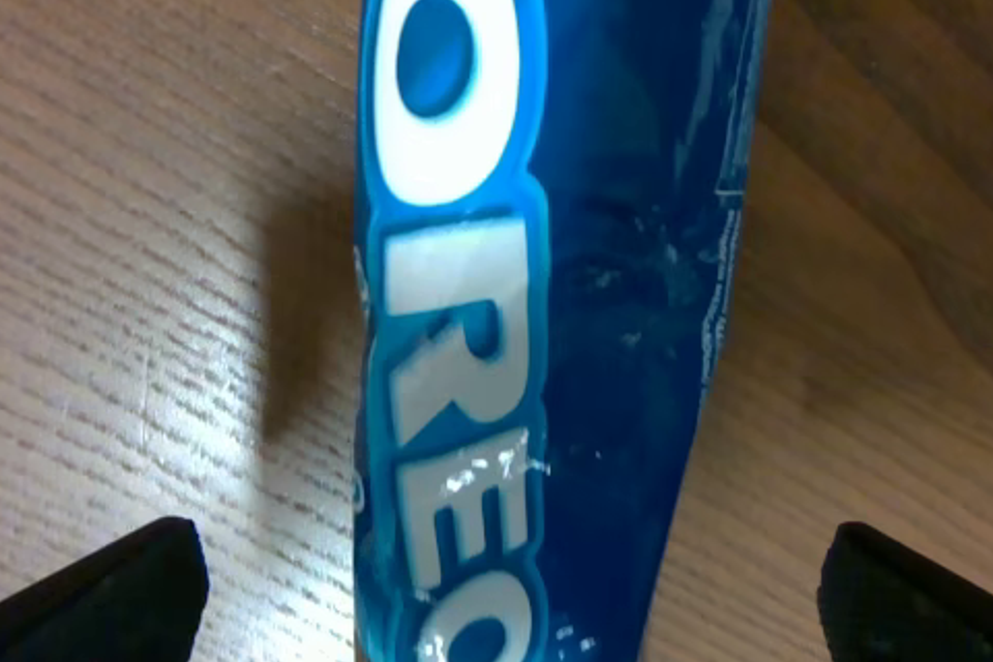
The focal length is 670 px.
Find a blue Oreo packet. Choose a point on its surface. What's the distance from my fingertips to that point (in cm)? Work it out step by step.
Where the fingertips would meet: at (500, 557), depth ≈ 9.5 cm
Blue Oreo packet: at (559, 58), depth ≈ 6.2 cm
Ahead = object depth − fingertip depth = 6.2 − 9.5 = -3.3 cm
Right of the fingertips ≈ 0.6 cm
Down from the fingertips ≈ -5.8 cm
Straight-line distance = √(ahead² + right² + down²) = √((-3.3)² + 0.6² + (-5.8)²) = 6.7 cm
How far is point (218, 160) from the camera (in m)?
0.10
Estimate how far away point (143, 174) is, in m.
0.10
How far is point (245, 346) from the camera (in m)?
0.11
